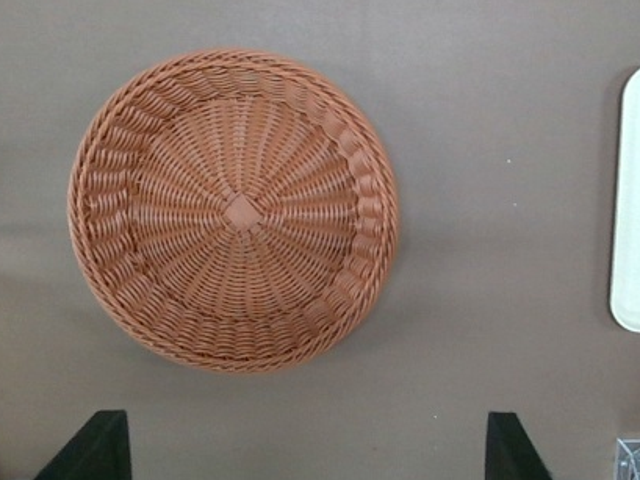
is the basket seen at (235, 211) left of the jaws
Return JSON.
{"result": true}

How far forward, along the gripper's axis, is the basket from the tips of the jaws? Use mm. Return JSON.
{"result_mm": 423}

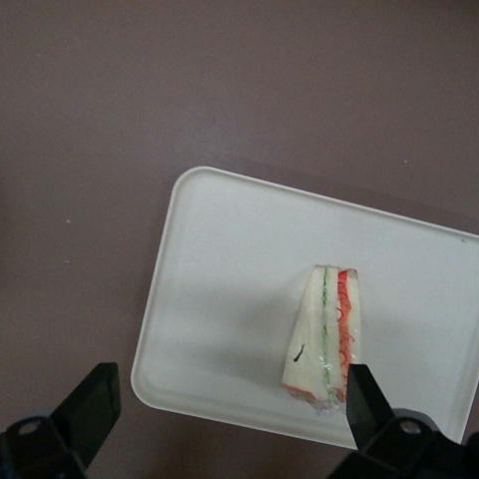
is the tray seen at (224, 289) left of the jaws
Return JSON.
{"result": true}

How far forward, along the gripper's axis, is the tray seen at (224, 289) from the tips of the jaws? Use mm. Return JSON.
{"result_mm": 255}

